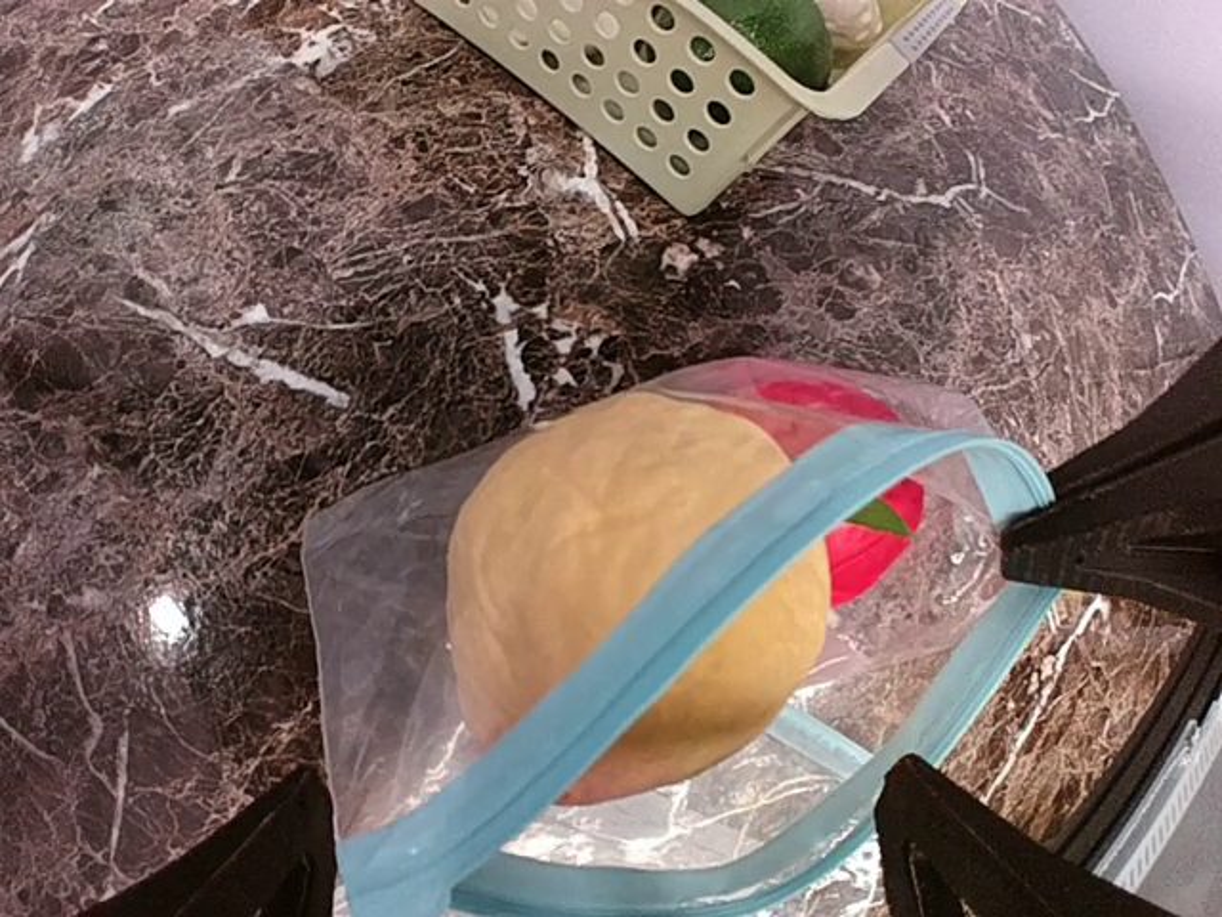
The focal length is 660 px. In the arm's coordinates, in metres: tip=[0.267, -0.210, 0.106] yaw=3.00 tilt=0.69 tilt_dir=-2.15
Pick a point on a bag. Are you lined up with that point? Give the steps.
Bag: at (447, 822)
Where the gripper would land if lowered vertically: (594, 795)
Gap right in the image ≈ -0.026 m
Gap up in the image ≈ 0.006 m, ignoring height (the point only appears below the landing spot because of the viewpoint)
Image right, in the arm's axes = (cos(yaw), sin(yaw)) = (cos(3.00), sin(3.00)) = (-0.990, 0.141)
Image up, in the arm's axes = (-sin(yaw), cos(yaw)) = (-0.141, -0.990)
Move = gap right · image right + gap up · image up = -0.026 · (-0.990, 0.141) + 0.006 · (-0.141, -0.990) = (0.025, -0.010) m
Target = tip + move = (0.267, -0.210) + (0.025, -0.010) = (0.292, -0.220) m
Distance to move = √(0.025² + (-0.010)²) = 0.027 m
Lined up (within 0.02 m)? 0.027 ≥ 0.02, so no
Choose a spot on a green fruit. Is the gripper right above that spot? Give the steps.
Green fruit: at (787, 29)
Where the gripper would land if lowered vertically: (594, 795)
Gap right in the image ≈ 0.075 m
Gap up in the image ≈ 0.207 m
Image right, in the arm's axes = (cos(yaw), sin(yaw)) = (cos(3.00), sin(3.00)) = (-0.990, 0.141)
Image up, in the arm's axes = (-sin(yaw), cos(yaw)) = (-0.141, -0.990)
Move = gap right · image right + gap up · image up = 0.075 · (-0.990, 0.141) + 0.207 · (-0.141, -0.990) = (-0.103, -0.194) m
Target = tip + move = (0.267, -0.210) + (-0.103, -0.194) = (0.164, -0.404) m
Distance to move = √((-0.103)² + (-0.194)²) = 0.220 m
Lined up (within 0.02 m)? 0.220 ≥ 0.02, so no
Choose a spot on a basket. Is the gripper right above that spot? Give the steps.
Basket: at (684, 115)
Where the gripper would land if lowered vertically: (594, 795)
Gap right in the image ≈ 0.045 m
Gap up in the image ≈ 0.175 m
Image right, in the arm's axes = (cos(yaw), sin(yaw)) = (cos(3.00), sin(3.00)) = (-0.990, 0.141)
Image up, in the arm's axes = (-sin(yaw), cos(yaw)) = (-0.141, -0.990)
Move = gap right · image right + gap up · image up = 0.045 · (-0.990, 0.141) + 0.175 · (-0.141, -0.990) = (-0.069, -0.167) m
Target = tip + move = (0.267, -0.210) + (-0.069, -0.167) = (0.198, -0.377) m
Distance to move = √((-0.069)² + (-0.167)²) = 0.181 m
Lined up (within 0.02 m)? 0.181 ≥ 0.02, so no
